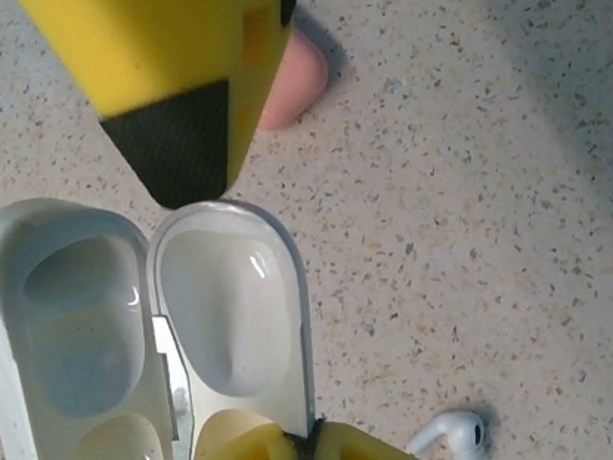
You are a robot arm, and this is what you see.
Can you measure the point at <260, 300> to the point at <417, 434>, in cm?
Approximately 18.0 centimeters
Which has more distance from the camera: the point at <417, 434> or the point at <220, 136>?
The point at <417, 434>
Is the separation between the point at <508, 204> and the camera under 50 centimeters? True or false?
True
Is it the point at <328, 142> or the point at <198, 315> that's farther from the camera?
The point at <328, 142>
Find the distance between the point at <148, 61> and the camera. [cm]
Approximately 9.0 centimeters
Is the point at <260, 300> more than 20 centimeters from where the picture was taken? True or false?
False
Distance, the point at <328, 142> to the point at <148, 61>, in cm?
Approximately 17.5 centimeters
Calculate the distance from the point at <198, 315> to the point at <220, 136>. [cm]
Approximately 3.3 centimeters
